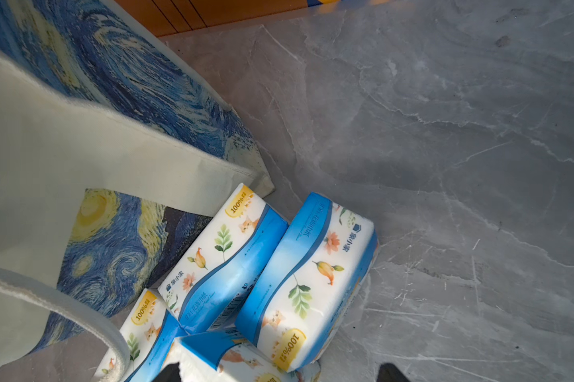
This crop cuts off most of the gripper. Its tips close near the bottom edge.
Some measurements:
Q1. sideways move needed to align with the tissue pack located at [299, 300]? [meters]
A1. Right 0.015m.

Q2. Would moving the gripper 0.2m in its pointing direction leave it still before the tissue pack located at [299, 300]?
A2. No.

